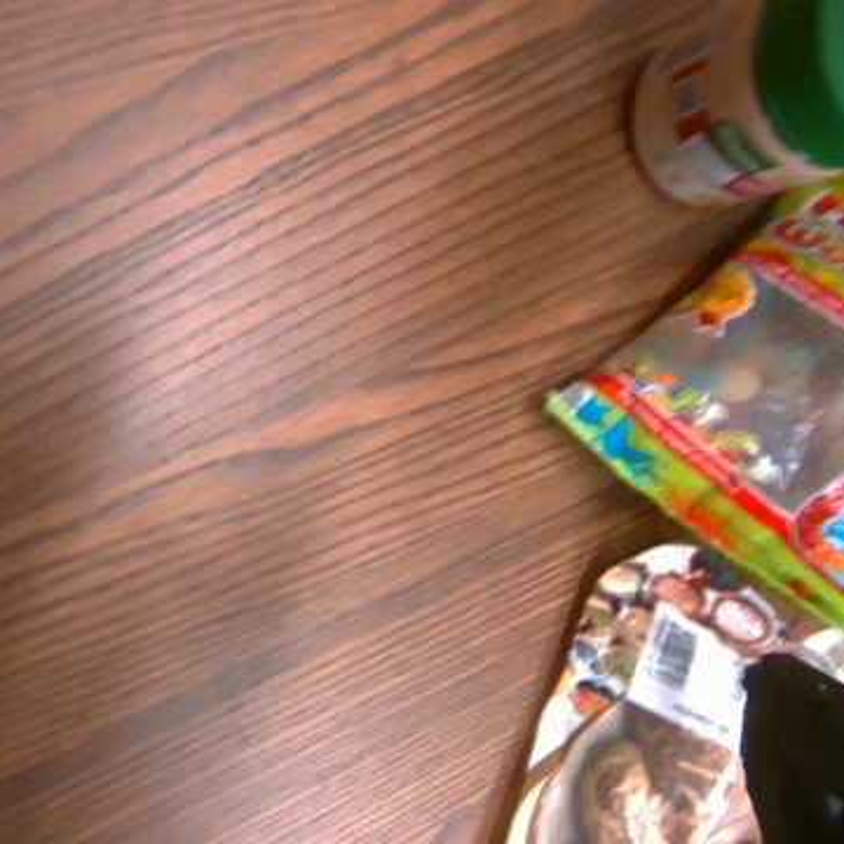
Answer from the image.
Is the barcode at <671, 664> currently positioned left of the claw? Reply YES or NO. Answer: NO
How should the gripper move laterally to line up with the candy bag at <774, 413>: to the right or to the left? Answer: right
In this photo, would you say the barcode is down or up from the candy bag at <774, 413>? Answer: down
